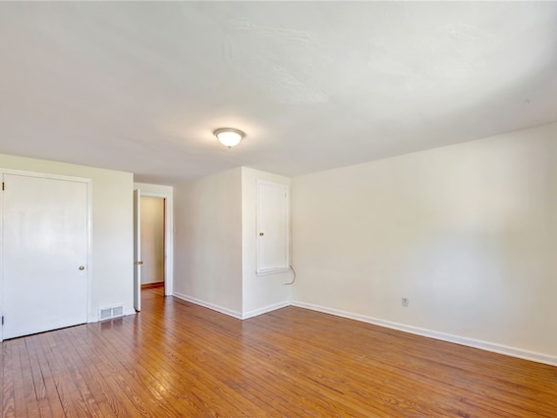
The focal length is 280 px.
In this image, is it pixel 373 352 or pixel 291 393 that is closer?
pixel 291 393

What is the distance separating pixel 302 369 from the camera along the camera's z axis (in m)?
2.81

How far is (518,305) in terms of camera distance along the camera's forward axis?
293 centimetres

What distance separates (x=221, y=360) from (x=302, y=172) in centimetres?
317

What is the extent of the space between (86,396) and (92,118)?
240 centimetres

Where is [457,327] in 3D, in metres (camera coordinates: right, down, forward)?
(2.18, 1.44, 3.34)

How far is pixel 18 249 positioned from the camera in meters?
3.90

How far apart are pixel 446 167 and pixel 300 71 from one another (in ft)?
8.59

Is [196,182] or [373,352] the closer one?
[373,352]

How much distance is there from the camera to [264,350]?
328 cm

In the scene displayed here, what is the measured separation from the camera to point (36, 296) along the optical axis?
4010 millimetres

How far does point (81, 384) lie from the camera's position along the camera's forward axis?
2628 millimetres

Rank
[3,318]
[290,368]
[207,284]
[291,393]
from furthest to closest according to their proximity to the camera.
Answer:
[207,284] → [3,318] → [290,368] → [291,393]

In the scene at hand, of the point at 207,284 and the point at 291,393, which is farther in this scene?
the point at 207,284

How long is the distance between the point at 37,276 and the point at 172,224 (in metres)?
2.54

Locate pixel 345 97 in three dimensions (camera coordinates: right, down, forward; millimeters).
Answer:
(533, -879, 2210)

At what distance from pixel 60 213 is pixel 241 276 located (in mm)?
2782

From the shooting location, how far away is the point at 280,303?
17.0ft

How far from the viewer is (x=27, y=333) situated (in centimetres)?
390

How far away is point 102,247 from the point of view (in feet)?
15.1

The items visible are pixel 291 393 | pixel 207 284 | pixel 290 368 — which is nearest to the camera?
pixel 291 393

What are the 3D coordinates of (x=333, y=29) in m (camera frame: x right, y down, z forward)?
(0.29, -0.95, 1.48)

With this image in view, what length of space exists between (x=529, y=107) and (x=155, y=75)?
3085 mm
